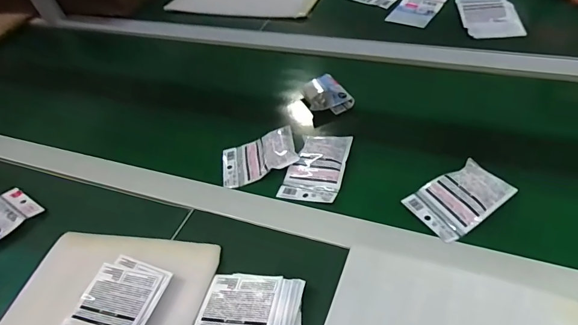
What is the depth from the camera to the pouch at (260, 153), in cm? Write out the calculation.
Opposite edges: (222, 175), (294, 145)
Real size across the view ≈ 13.3 cm
Apparent size = √((294 - 222)² + (175 - 145)²) = 78 px
Focal length ≈ 400 px
Depth = focal length × real size / apparent size = 400 × 13.3 / 78 = 68.2 cm
